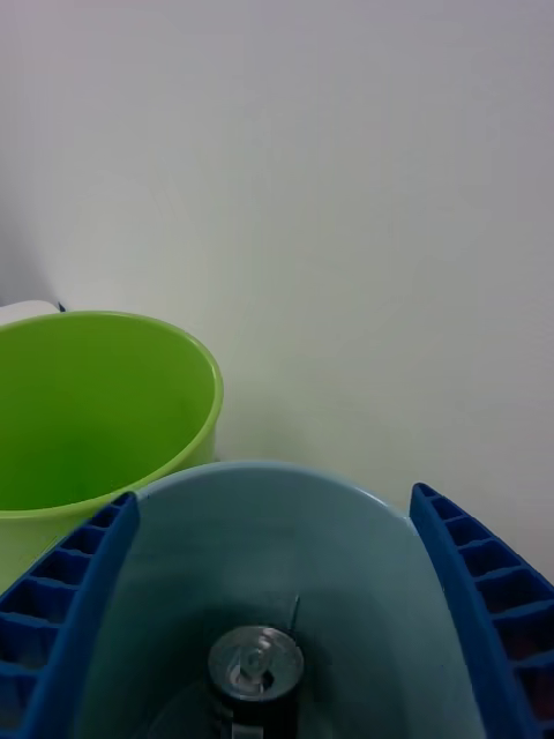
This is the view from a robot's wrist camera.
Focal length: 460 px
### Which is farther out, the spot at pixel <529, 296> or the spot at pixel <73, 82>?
spot at pixel <73, 82>

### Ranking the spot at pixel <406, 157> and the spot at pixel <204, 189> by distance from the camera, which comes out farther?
spot at pixel <204, 189>

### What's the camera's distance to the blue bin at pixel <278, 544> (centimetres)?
24.0

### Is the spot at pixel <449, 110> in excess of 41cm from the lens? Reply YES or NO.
NO.

